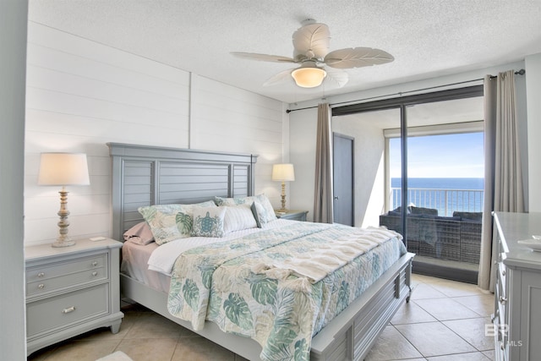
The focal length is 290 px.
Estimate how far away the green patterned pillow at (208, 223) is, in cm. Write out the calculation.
Edges: (192, 222), (224, 222)
Physical size ≈ 30.8 cm
Size in the image = 224 - 192 = 32 px
Distance = focal length * physical size / size in the image = 290 * 30.8 / 32 = 279.1 cm
